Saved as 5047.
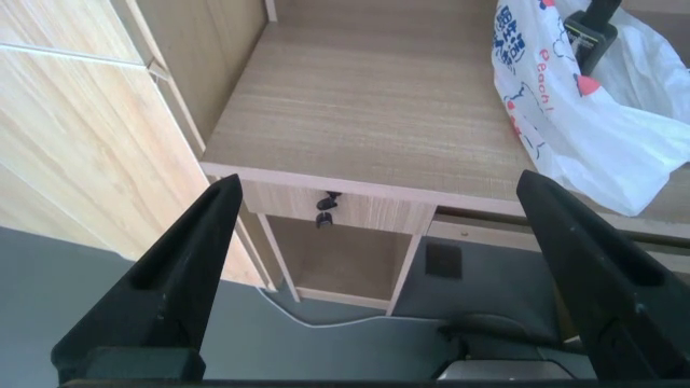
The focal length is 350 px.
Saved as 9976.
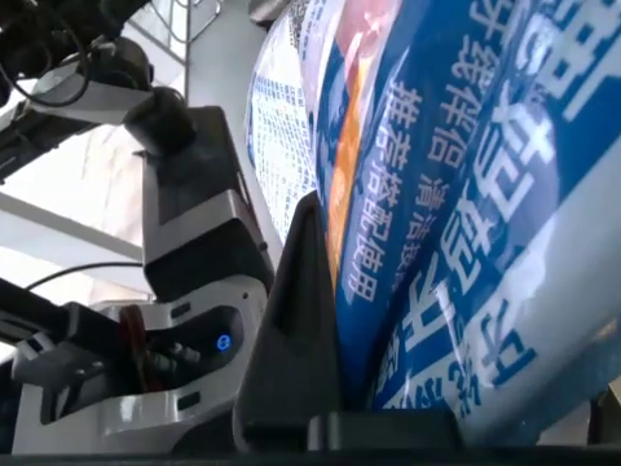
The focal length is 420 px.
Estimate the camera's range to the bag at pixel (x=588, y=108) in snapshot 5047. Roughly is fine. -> 15 in
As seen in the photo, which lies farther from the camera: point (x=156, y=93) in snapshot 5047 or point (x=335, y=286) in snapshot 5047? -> Point (x=335, y=286) in snapshot 5047
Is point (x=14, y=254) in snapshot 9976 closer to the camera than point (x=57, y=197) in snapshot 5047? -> No
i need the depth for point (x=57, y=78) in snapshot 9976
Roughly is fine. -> 19 in
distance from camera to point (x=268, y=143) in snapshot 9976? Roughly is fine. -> 5 in
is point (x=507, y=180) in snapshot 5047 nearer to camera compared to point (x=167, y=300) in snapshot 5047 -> No
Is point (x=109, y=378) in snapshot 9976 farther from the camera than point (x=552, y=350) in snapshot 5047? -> No
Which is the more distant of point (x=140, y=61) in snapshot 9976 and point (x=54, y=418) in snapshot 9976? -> Point (x=140, y=61) in snapshot 9976
